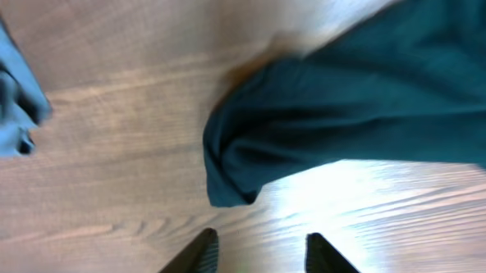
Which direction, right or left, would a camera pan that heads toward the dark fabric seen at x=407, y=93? right
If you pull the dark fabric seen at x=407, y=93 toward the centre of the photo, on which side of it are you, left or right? left
